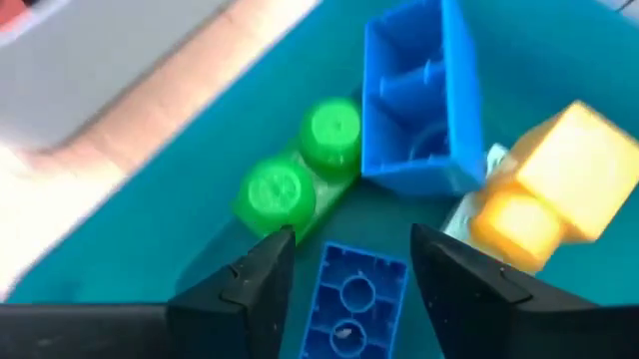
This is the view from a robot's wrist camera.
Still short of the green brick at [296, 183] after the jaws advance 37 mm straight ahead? No
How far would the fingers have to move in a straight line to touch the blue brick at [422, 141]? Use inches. Approx. 2.2 in
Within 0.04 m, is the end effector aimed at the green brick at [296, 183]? Yes
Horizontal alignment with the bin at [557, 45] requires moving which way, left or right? Right
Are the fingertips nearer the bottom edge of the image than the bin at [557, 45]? Yes
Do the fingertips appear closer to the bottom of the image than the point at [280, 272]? No
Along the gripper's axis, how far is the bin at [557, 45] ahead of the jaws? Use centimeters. Approx. 3.5 cm
